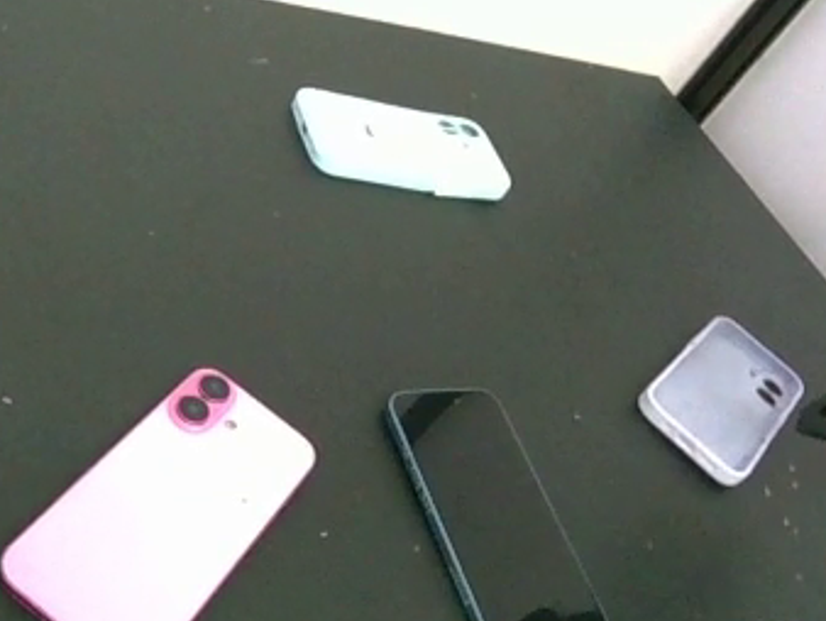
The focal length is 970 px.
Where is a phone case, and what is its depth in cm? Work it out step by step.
Position in the image: (722, 399)
Edges: (677, 357), (771, 440)
Size in the image = √((771 − 677)² + (440 − 357)²) = 125 px
Actual size ≈ 7.7 cm
Distance from the camera = focal length × actual size ÷ size in the image = 970 × 7.7 ÷ 125 = 59.8 cm
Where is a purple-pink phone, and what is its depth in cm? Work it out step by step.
Position in the image: (135, 546)
Edges: (94, 466), (228, 573)
Size in the image = √((228 − 94)² + (573 − 466)²) = 171 px
Actual size ≈ 6.8 cm
Distance from the camera = focal length × actual size ÷ size in the image = 970 × 6.8 ÷ 171 = 38.6 cm
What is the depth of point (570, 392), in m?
0.56
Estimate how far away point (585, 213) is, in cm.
69.8
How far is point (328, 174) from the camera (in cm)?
59.6
